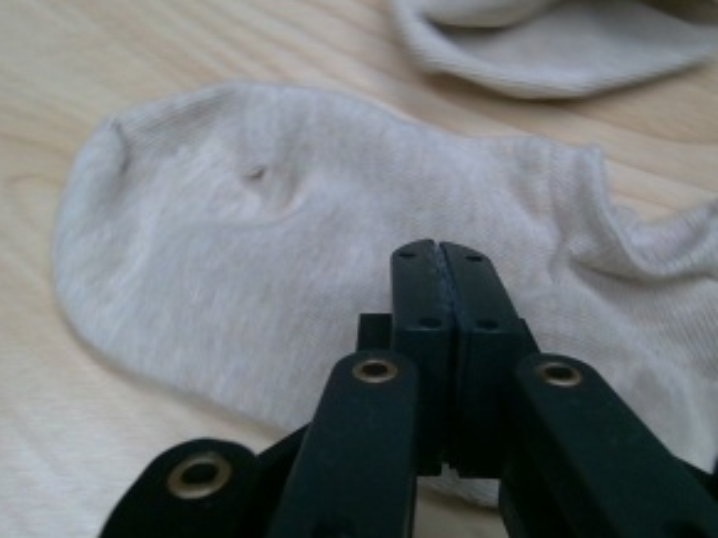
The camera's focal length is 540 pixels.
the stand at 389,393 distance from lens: Not in the image
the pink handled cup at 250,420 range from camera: Pink handled cup not found
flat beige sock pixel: 277,243
